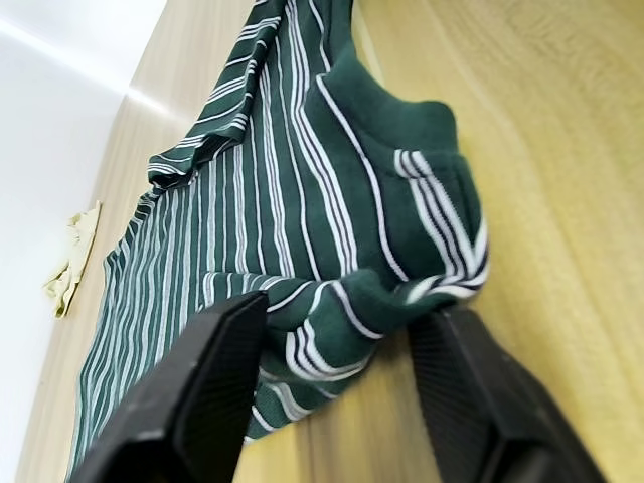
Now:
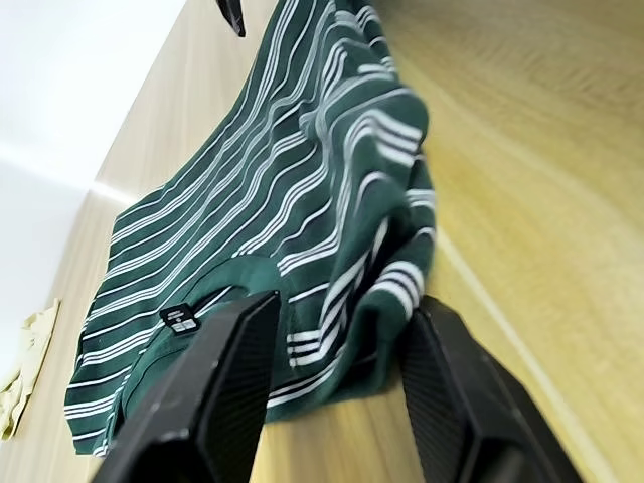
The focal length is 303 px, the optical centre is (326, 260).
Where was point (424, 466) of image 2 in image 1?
on the gripper
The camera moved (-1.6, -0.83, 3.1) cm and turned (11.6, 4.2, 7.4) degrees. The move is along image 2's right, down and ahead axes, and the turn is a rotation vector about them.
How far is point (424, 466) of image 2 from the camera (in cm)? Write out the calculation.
Same point in image 1: it moves with the camera, so can't triangulate
Estimated depth ~ 7.0 cm
